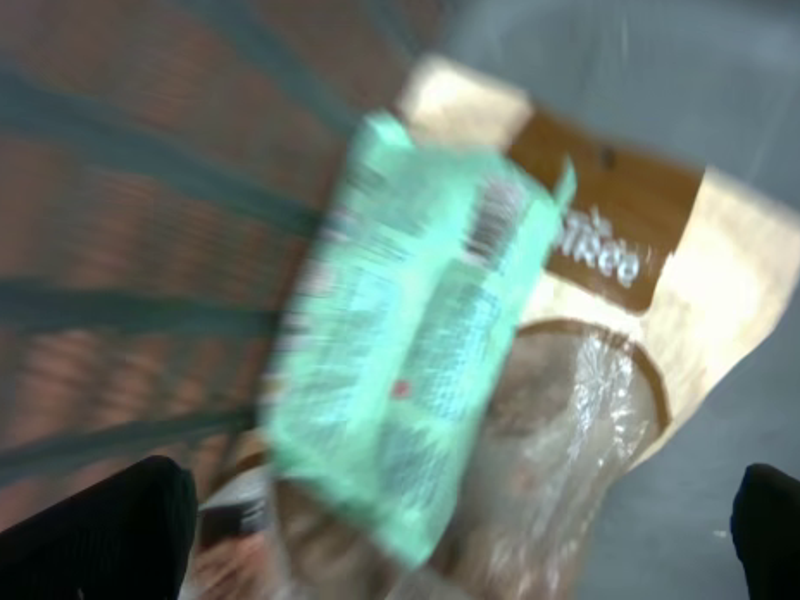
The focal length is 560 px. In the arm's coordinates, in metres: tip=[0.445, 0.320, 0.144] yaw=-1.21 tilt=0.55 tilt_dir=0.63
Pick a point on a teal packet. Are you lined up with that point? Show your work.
Teal packet: at (425, 264)
Going straight down, the gripper lands at: (499, 415)
Offset right in the picture ~ -0.022 m
Offset up in the picture ~ 0.048 m
Picture right, in the arm's axes = (cos(yaw), sin(yaw)) = (cos(-1.21), sin(-1.21)) = (0.353, -0.936)
Picture up, in the arm's axes = (-sin(yaw), cos(yaw)) = (0.936, 0.353)
Move = offset right * picture right + offset up * picture up = -0.022 * (0.353, -0.936) + 0.048 * (0.936, 0.353) = (0.037, 0.038) m
New position = tip + move = (0.445, 0.320) + (0.037, 0.038) = (0.482, 0.358) m
Distance to move = sqrt(0.037**2 + 0.038**2) = 0.053 m
Lined up (within 0.02 m)? 0.053 >= 0.02, so no
